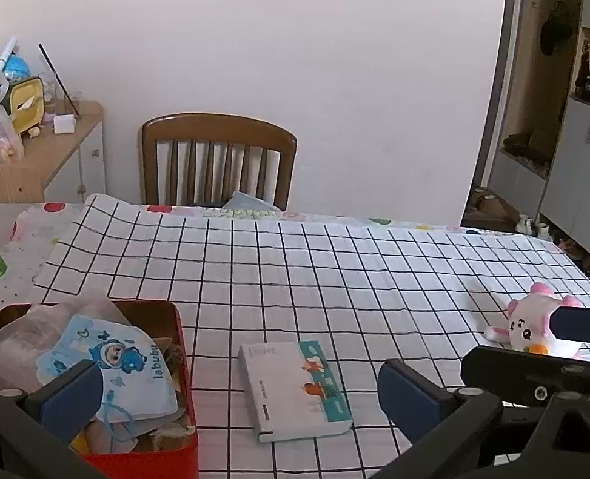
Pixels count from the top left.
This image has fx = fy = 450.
the spot at (x=516, y=115) camera range:
10.1 feet
the spot at (x=69, y=292) distance to camera:
1.7 feet
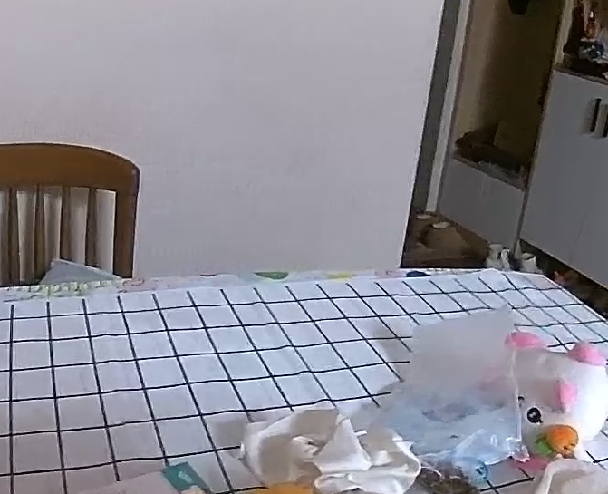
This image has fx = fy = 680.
the spot at (x=294, y=117) camera range:
4.9 feet
the spot at (x=385, y=142) distance to camera:
5.4 feet
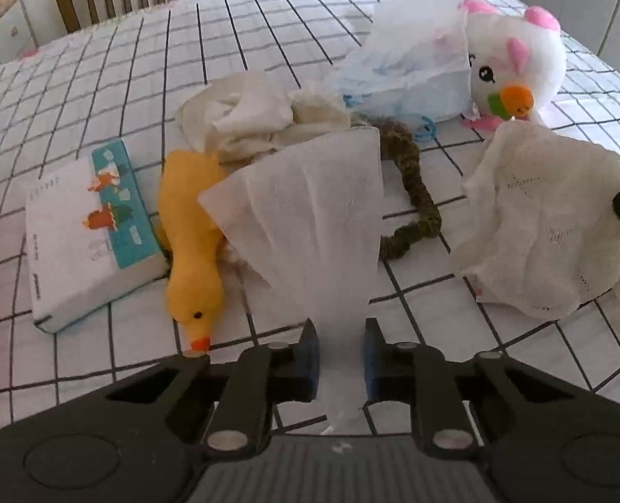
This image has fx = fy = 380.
the spot at (x=224, y=306) camera range:
0.6 feet
the spot at (x=228, y=352) distance to camera:
0.6 feet
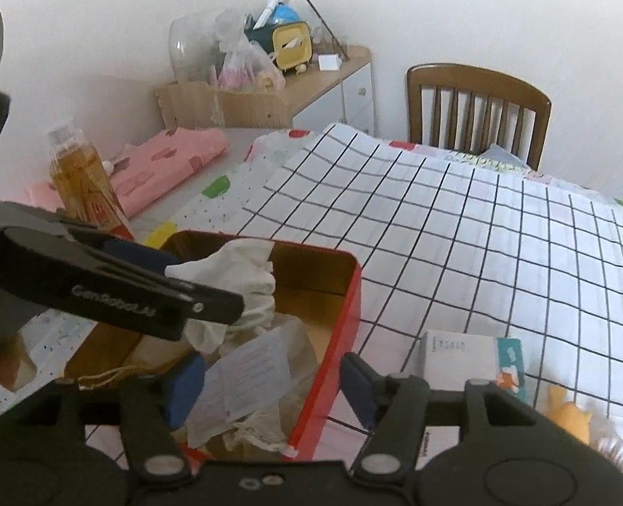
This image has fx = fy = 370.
the spot at (x=409, y=268) camera range:
1.2 feet
the spot at (x=228, y=228) distance to camera:
1.4 feet
